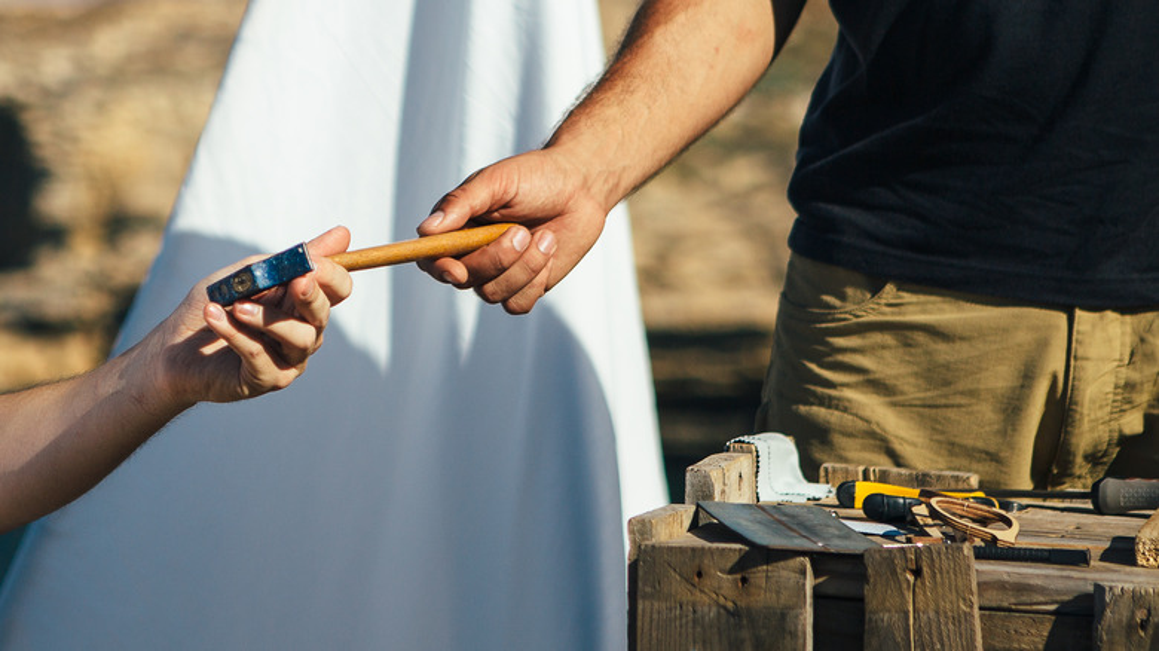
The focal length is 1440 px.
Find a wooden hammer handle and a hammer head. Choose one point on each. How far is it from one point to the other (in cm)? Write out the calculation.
Wooden hammer handle: at (421, 248), depth ≈ 110.0 cm
Hammer head: at (262, 275), depth ≈ 100.9 cm
Gap across the image ≈ 10.4 cm
Depth gap = 110.0 - 100.9 = 9.1 cm
Total distance = √(gap across the image² + depth gap²) = √(10.4² + 9.1²) = 13.8 cm
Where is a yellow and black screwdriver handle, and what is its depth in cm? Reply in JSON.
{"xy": [877, 488], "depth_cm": 121.1}
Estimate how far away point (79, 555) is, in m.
1.550
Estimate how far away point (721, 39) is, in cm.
143.0
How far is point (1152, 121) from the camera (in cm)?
136.3
